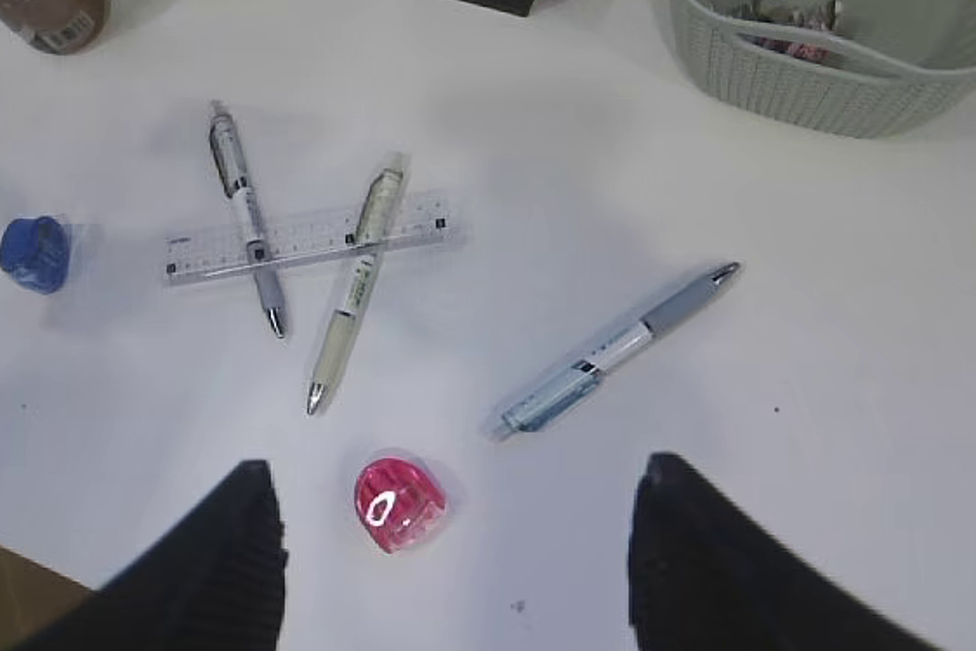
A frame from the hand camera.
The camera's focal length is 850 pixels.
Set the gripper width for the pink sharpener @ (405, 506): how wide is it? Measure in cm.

~4.1 cm.

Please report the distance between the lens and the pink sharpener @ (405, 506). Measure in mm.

~404 mm.

